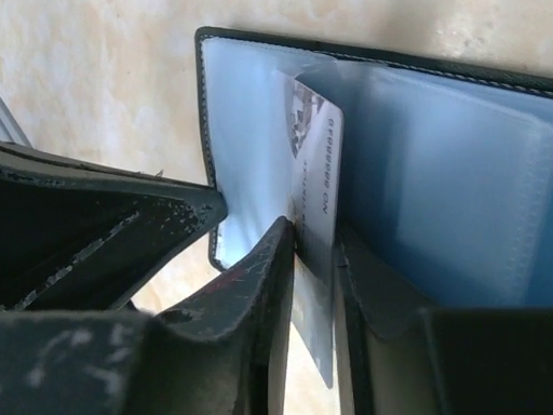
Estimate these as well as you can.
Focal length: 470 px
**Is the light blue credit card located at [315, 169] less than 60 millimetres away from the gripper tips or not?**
yes

